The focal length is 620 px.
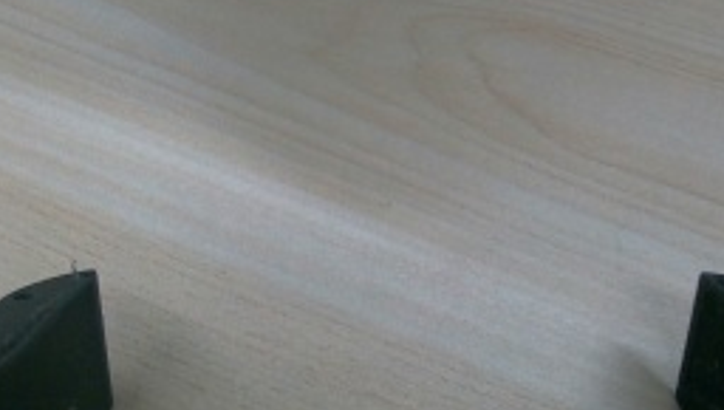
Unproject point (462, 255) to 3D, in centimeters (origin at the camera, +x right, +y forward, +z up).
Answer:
(1.8, 11.0, -0.9)

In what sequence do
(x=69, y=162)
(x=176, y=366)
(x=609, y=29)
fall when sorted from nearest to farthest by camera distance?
1. (x=176, y=366)
2. (x=69, y=162)
3. (x=609, y=29)

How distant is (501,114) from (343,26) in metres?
0.04

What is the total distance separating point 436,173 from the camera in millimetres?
119

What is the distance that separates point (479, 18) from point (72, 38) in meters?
0.09

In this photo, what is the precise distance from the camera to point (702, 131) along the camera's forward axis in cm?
12.6

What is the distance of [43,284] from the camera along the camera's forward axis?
7.4 cm

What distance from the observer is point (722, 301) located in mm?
78

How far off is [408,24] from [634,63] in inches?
1.93

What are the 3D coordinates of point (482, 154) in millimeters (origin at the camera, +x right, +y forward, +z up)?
(23, 122, 10)

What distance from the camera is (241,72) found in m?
0.13

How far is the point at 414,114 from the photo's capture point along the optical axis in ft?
0.41

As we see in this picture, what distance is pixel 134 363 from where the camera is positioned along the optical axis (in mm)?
97

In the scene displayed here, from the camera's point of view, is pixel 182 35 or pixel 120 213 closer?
pixel 120 213

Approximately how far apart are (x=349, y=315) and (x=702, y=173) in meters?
0.07

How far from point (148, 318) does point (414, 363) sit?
0.04 metres

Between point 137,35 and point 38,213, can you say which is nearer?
point 38,213

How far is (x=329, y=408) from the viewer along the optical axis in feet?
0.31

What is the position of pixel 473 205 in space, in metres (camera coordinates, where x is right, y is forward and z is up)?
(0.021, 0.115, 0.000)

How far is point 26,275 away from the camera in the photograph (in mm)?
105

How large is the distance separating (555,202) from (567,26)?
47 mm

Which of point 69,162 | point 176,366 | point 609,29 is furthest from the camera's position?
point 609,29
